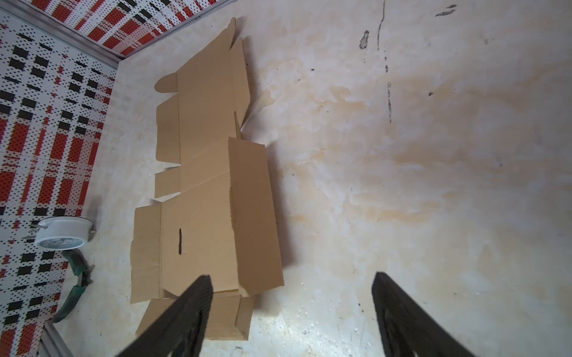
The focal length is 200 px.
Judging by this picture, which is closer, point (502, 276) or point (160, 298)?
point (502, 276)

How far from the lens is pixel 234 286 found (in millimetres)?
255

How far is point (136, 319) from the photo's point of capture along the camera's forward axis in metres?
0.35

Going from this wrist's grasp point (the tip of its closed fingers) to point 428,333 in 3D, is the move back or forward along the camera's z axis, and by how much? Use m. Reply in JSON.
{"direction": "back", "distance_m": 0.032}

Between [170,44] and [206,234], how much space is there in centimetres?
43.4

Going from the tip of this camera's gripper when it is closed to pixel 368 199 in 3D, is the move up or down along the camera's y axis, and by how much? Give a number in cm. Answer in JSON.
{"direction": "up", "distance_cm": 2.7}

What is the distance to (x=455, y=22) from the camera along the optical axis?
0.19m

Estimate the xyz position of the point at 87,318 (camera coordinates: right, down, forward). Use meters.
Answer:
(-0.443, 0.296, 0.437)

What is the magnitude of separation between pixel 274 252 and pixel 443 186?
0.540ft

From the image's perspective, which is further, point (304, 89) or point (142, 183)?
point (142, 183)

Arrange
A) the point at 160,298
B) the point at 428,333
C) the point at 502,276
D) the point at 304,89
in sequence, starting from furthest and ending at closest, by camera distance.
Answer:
the point at 160,298 → the point at 304,89 → the point at 502,276 → the point at 428,333

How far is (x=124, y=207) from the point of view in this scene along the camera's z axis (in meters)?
0.44

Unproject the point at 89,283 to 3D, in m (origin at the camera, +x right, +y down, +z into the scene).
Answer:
(-0.460, 0.234, 0.460)

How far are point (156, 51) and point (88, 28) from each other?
0.24 meters

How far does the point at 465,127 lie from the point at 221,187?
29.0 cm

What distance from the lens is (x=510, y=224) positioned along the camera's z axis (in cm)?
14.8

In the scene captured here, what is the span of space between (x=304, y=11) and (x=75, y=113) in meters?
0.72

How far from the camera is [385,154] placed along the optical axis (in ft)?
0.65

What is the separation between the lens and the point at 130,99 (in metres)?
0.53

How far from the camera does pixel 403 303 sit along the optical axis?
0.07 metres

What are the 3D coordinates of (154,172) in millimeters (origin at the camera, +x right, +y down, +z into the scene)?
(-278, -4, 410)

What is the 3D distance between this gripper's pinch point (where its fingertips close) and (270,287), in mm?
109

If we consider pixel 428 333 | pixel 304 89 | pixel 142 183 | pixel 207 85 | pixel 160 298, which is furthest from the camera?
pixel 142 183

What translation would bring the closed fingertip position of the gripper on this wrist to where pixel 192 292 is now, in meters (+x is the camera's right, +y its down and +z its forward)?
(-0.037, -0.008, -0.017)

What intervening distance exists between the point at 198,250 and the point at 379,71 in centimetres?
32.8

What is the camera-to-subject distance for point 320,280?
8.19 inches
